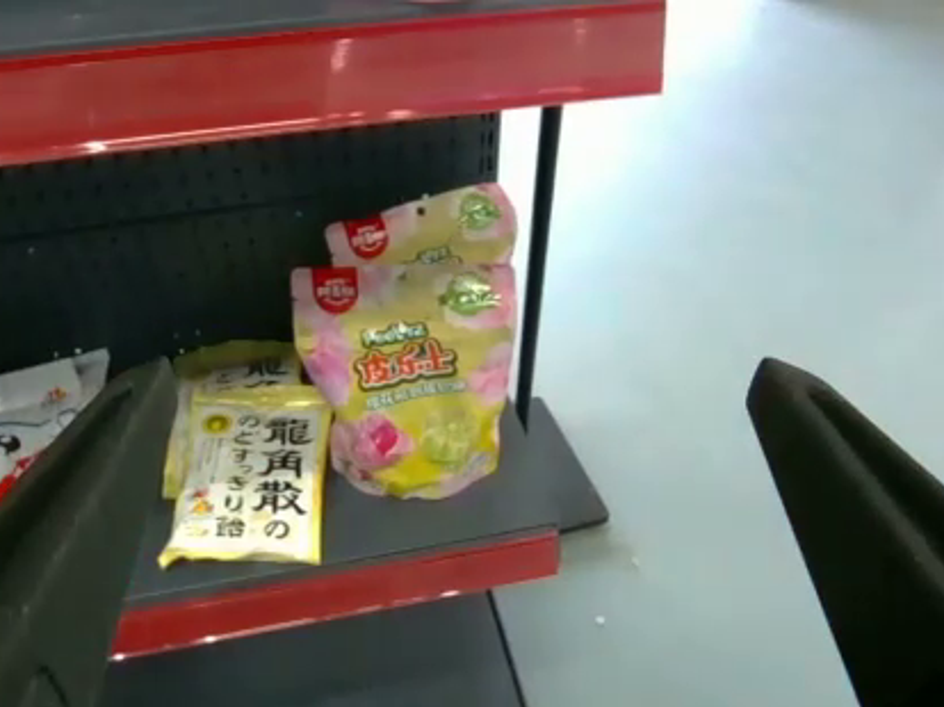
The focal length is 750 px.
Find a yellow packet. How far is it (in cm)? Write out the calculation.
Location: (249, 505)
Edge pixels: (187, 472), (321, 483)
Apparent span = sqrt((321 - 187)^2 + (483 - 472)^2) = 134 px
Real span ≈ 11.7 cm
Distance from the camera = focal length * real span / apparent span = 750 * 11.7 / 134 = 65.5 cm
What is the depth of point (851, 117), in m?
2.04
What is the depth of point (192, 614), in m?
0.60
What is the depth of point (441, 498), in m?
0.66
